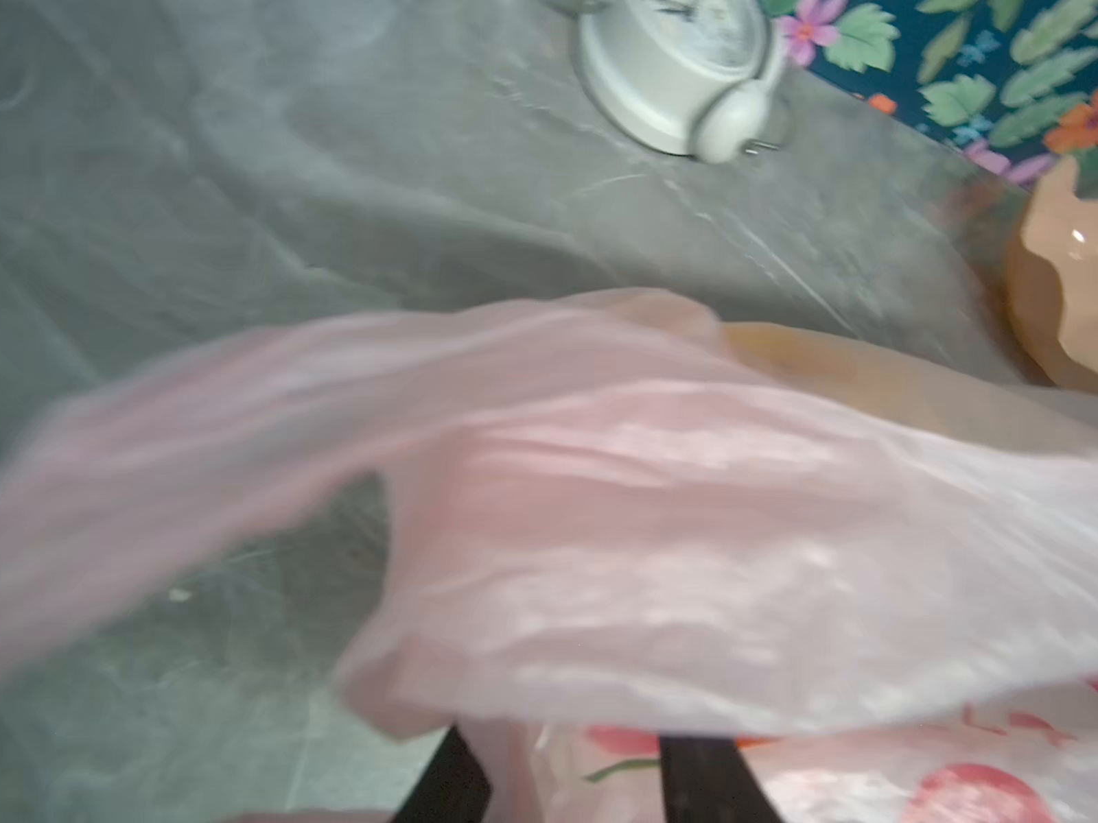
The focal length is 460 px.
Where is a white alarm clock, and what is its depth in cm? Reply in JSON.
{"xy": [682, 64], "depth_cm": 25.8}
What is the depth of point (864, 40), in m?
0.425
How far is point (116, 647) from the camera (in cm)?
14.6
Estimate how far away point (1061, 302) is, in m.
0.352
